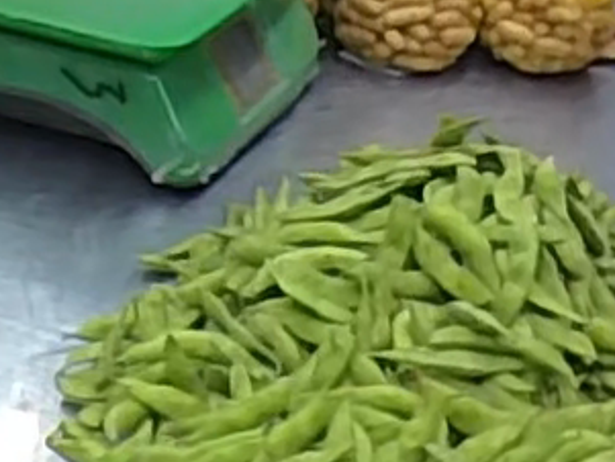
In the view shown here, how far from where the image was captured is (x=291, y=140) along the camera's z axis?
2.945 ft

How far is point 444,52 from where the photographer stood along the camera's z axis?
3.270 ft

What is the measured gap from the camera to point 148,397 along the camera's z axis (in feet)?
1.97

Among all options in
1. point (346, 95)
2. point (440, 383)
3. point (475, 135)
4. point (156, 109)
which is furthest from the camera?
point (346, 95)

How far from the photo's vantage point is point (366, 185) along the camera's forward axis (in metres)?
0.67

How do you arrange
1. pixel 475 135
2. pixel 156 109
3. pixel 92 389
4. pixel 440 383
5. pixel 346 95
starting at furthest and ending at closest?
pixel 346 95, pixel 156 109, pixel 475 135, pixel 92 389, pixel 440 383

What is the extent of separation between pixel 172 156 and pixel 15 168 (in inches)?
4.44

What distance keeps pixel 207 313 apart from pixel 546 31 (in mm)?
472

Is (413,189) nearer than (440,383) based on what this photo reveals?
No

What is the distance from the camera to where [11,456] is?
58.3cm

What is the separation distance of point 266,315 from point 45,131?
0.29 m

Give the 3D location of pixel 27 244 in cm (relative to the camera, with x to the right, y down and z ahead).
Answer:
(-17.0, 0.8, 74.5)

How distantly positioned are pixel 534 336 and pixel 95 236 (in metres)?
0.31

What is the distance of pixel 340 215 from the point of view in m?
0.66

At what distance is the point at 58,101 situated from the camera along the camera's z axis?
2.662 ft

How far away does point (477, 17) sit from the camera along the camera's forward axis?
99.0 centimetres

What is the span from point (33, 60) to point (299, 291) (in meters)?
0.28

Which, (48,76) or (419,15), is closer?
(48,76)

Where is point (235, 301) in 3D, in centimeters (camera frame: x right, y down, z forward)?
(-3.7, 3.7, 63.7)

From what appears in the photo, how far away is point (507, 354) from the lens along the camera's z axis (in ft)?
1.88

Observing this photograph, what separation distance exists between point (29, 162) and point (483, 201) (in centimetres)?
33.2

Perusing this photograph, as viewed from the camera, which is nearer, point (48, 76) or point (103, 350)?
point (103, 350)

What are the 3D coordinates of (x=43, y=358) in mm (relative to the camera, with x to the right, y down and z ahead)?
(-141, 68, 651)
